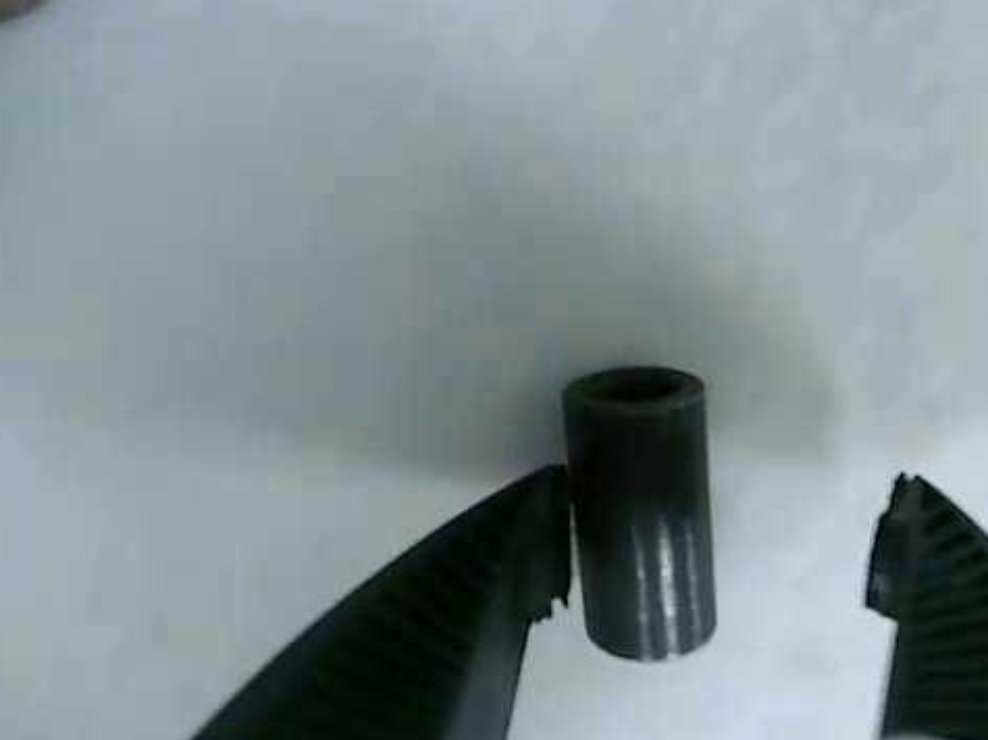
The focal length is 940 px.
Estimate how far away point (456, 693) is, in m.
0.09
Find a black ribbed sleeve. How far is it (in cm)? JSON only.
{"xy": [641, 512], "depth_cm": 12.2}
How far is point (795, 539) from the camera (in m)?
0.14
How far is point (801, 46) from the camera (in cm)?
12.4
